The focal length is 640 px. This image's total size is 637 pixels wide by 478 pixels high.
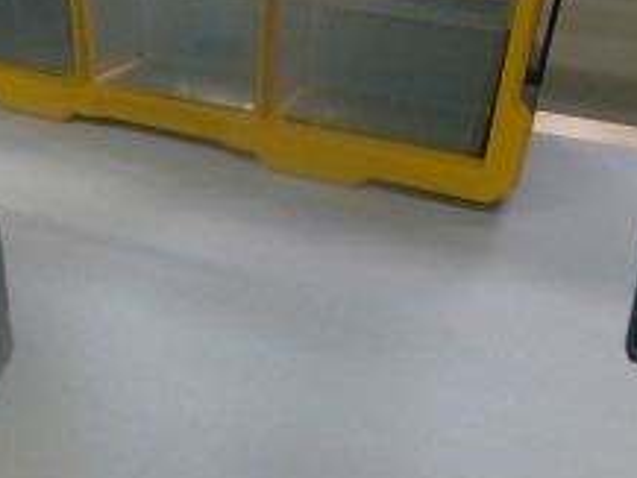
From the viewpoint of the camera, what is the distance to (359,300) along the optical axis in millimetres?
255

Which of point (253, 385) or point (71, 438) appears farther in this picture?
point (253, 385)

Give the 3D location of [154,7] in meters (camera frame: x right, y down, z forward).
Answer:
(-0.091, -0.129, 0.339)

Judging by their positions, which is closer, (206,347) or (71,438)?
(71,438)

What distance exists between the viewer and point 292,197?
1.051ft

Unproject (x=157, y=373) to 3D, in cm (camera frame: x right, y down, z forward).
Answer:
(-5.4, 4.5, 21.4)

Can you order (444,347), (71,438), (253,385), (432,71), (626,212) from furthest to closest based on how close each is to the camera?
1. (626,212)
2. (432,71)
3. (444,347)
4. (253,385)
5. (71,438)

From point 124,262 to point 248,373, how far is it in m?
0.08

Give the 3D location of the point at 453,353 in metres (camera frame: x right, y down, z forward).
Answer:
(0.047, 0.040, 0.234)

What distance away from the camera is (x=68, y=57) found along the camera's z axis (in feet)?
1.23

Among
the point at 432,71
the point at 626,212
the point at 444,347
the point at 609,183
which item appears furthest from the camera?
the point at 609,183

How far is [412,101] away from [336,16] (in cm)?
5.6

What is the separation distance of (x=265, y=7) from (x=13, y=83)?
7.07 inches

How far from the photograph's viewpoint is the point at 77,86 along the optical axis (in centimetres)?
36.9

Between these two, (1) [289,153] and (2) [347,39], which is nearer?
(2) [347,39]

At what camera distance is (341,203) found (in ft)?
1.05

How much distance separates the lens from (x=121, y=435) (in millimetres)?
192

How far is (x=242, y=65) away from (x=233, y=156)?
0.05 meters

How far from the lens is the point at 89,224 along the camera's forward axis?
0.940ft

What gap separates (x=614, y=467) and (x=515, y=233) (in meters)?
0.13

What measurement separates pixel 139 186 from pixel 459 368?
0.18 m

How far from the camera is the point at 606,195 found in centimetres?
34.4

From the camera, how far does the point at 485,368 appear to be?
23.0 centimetres
